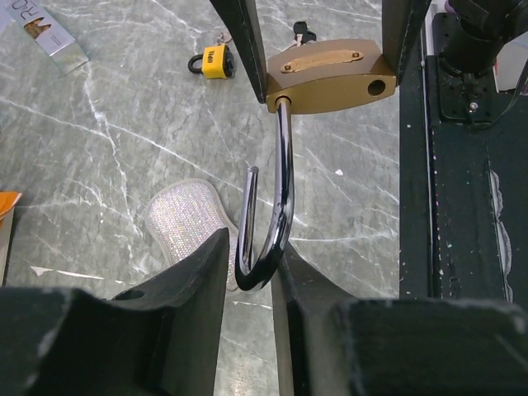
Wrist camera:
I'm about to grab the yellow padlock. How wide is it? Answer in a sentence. From the image, the width of the yellow padlock is estimated at 48mm.
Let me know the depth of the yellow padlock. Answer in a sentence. The camera's distance to the yellow padlock comes out to 466mm.
